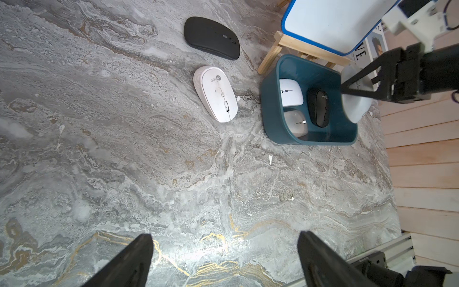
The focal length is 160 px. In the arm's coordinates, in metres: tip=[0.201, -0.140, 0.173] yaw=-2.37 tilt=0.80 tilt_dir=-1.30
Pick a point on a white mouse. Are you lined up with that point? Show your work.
White mouse: at (212, 86)
Spot straight below the gripper: (177, 204)
Gap right in the picture ≈ 0.040 m
Gap up in the picture ≈ 0.175 m
Picture right, in the arm's axes = (cos(yaw), sin(yaw)) = (cos(-2.37), sin(-2.37)) = (-0.717, -0.697)
Picture up, in the arm's axes = (-sin(yaw), cos(yaw)) = (0.697, -0.717)
Move = gap right × picture right + gap up × picture up = 0.040 × (-0.717, -0.697) + 0.175 × (0.697, -0.717) = (0.093, -0.153) m
Target = tip + move = (0.201, -0.140) + (0.093, -0.153) = (0.294, -0.293) m
Distance to move = √(0.093² + (-0.153)²) = 0.179 m
Lined up (within 0.02 m)? 0.179 ≥ 0.02, so no
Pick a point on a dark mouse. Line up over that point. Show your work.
Dark mouse: at (208, 36)
Spot straight below the gripper: (177, 204)
Gap right in the picture ≈ 0.033 m
Gap up in the picture ≈ 0.269 m
Picture right, in the arm's axes = (cos(yaw), sin(yaw)) = (cos(-2.37), sin(-2.37)) = (-0.717, -0.697)
Picture up, in the arm's axes = (-sin(yaw), cos(yaw)) = (0.697, -0.717)
Move = gap right × picture right + gap up × picture up = 0.033 × (-0.717, -0.697) + 0.269 × (0.697, -0.717) = (0.164, -0.216) m
Target = tip + move = (0.201, -0.140) + (0.164, -0.216) = (0.365, -0.356) m
Distance to move = √(0.164² + (-0.216)²) = 0.271 m
Lined up before the move (within 0.02 m)? 0.271 ≥ 0.02, so no
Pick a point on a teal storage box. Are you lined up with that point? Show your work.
Teal storage box: at (311, 75)
Spot straight below the gripper: (177, 204)
Gap right in the picture ≈ 0.272 m
Gap up in the picture ≈ 0.253 m
Picture right, in the arm's axes = (cos(yaw), sin(yaw)) = (cos(-2.37), sin(-2.37)) = (-0.717, -0.697)
Picture up, in the arm's axes = (-sin(yaw), cos(yaw)) = (0.697, -0.717)
Move = gap right × picture right + gap up × picture up = 0.272 × (-0.717, -0.697) + 0.253 × (0.697, -0.717) = (-0.019, -0.371) m
Target = tip + move = (0.201, -0.140) + (-0.019, -0.371) = (0.182, -0.511) m
Distance to move = √((-0.019)² + (-0.371)²) = 0.371 m
Lined up (within 0.02 m)? 0.371 ≥ 0.02, so no
